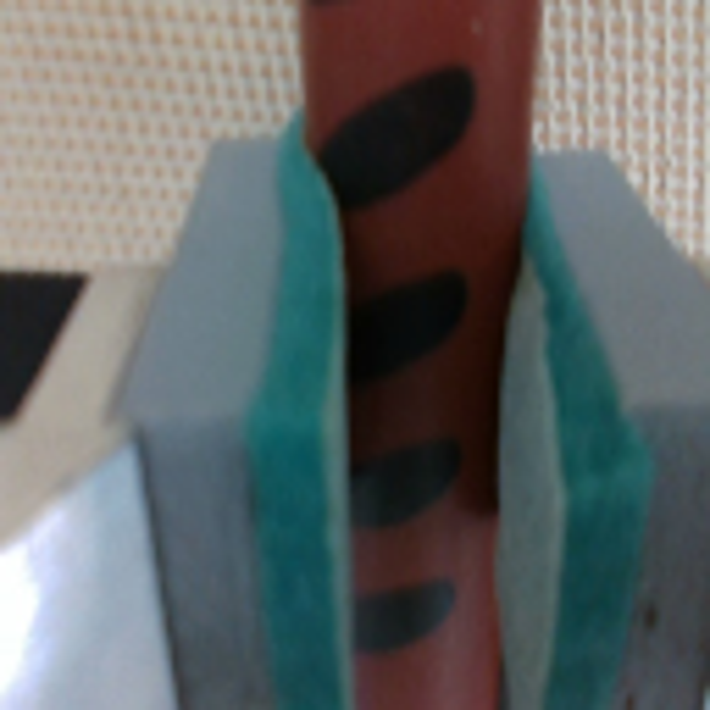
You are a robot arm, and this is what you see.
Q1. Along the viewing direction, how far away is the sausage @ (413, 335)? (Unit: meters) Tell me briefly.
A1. About 0.08 metres from the camera.

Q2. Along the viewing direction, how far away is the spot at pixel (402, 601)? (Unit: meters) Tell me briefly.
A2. About 0.09 metres from the camera.

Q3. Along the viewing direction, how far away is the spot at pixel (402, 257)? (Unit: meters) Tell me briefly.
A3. About 0.08 metres from the camera.

